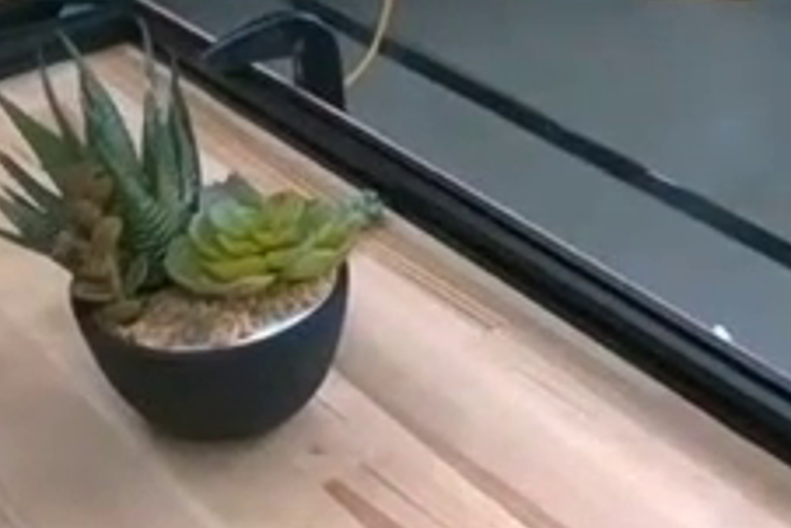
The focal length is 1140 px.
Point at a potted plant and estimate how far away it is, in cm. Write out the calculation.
Location: (204, 267)
Edge pixels: (40, 164), (331, 358)
Span in pixels = √((331 - 40)² + (358 - 164)²) = 350 px
Actual span ≈ 12.5 cm
Depth = focal length · actual span / span in pixels = 1140 · 12.5 / 350 = 40.7 cm
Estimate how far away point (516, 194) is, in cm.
227.4
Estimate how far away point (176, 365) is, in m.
0.391
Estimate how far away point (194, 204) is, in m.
0.415
